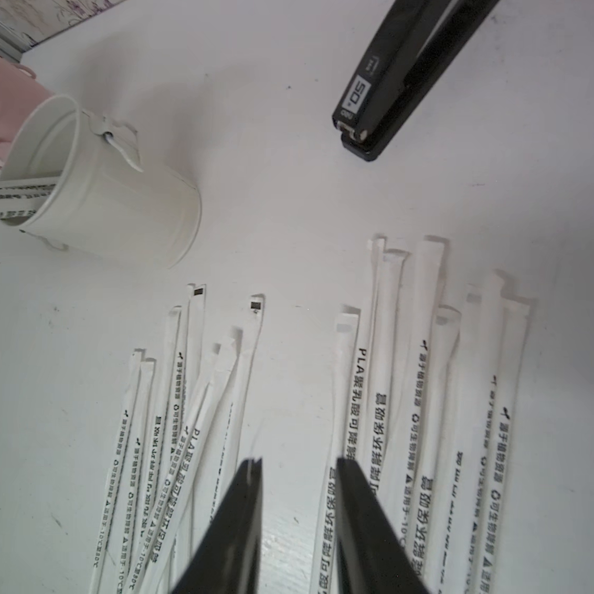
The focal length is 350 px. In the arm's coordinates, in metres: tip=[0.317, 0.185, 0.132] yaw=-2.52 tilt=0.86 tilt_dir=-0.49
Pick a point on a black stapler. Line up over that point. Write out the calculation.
Black stapler: at (446, 0)
Where the gripper would land: (394, 429)
Gap right in the image ≈ 0.055 m
Gap up in the image ≈ 0.226 m
Image right, in the arm's axes = (cos(yaw), sin(yaw)) = (cos(-2.52), sin(-2.52)) = (-0.813, -0.582)
Image up, in the arm's axes = (-sin(yaw), cos(yaw)) = (0.582, -0.813)
Move = gap right × image right + gap up × image up = 0.055 × (-0.813, -0.582) + 0.226 × (0.582, -0.813) = (0.087, -0.216) m
Target = tip + move = (0.317, 0.185) + (0.087, -0.216) = (0.404, -0.031) m
Distance to move = √(0.087² + (-0.216)²) = 0.233 m
Lined up before the move (within 0.02 m)? 0.233 ≥ 0.02, so no
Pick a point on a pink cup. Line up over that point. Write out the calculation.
Pink cup: at (12, 94)
Where the gripper would land: (394, 429)
Gap right in the image ≈ -0.327 m
Gap up in the image ≈ 0.276 m
Image right, in the arm's axes = (cos(yaw), sin(yaw)) = (cos(-2.52), sin(-2.52)) = (-0.813, -0.582)
Image up, in the arm's axes = (-sin(yaw), cos(yaw)) = (0.582, -0.813)
Move = gap right × image right + gap up × image up = -0.327 × (-0.813, -0.582) + 0.276 × (0.582, -0.813) = (0.426, -0.034) m
Target = tip + move = (0.317, 0.185) + (0.426, -0.034) = (0.743, 0.151) m
Distance to move = √(0.426² + (-0.034)²) = 0.427 m
Lined up before the move (within 0.02 m)? 0.427 ≥ 0.02, so no
